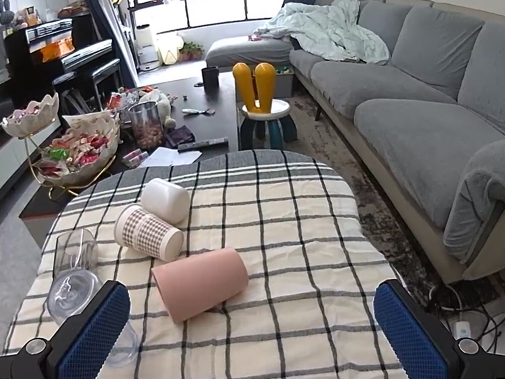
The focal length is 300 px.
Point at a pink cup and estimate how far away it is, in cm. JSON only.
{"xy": [194, 283], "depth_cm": 32.1}
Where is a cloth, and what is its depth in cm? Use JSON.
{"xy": [329, 32], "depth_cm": 198.7}
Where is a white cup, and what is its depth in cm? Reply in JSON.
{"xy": [162, 198], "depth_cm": 46.2}
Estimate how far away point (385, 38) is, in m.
1.765
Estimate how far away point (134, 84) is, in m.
3.105
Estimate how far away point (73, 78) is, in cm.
214.5
